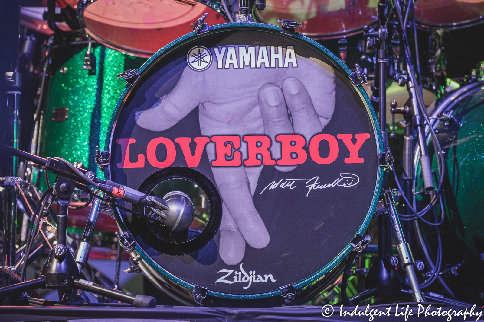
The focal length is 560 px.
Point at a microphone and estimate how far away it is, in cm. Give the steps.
Location: (157, 206)
Edge pixels: (99, 184), (192, 218)
Size in pixels = sqrt((192 - 99)**2 + (218 - 184)**2) = 99 px
True size ~ 18.2 cm
Distance from the camera = focal length * true size / size in pixels = 560 * 18.2 / 99 = 102.9 cm
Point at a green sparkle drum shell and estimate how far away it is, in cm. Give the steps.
Location: (81, 101)
Edge pixels: (43, 188), (99, 45)
Size in pixels = sqrt((99 - 43)**2 + (188 - 45)**2) = 154 px
True size ~ 38.6 cm
Distance from the camera = focal length * true size / size in pixels = 560 * 38.6 / 154 = 140.4 cm
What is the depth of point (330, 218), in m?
1.066
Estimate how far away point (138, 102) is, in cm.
110.9
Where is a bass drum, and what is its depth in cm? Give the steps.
Location: (275, 152)
Edge pixels: (209, 28), (289, 301)
Size in pixels = sqrt((289 - 209)**2 + (301 - 28)**2) = 284 px
True size ~ 55.7 cm
Distance from the camera = focal length * true size / size in pixels = 560 * 55.7 / 284 = 109.8 cm
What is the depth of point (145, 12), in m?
1.367
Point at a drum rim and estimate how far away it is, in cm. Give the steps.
Location: (337, 65)
Edge pixels: (193, 32), (312, 281)
Size in pixels = sqrt((312 - 193)**2 + (281 - 32)**2) = 276 px
True size ~ 53.2 cm
Distance from the camera = focal length * true size / size in pixels = 560 * 53.2 / 276 = 107.9 cm
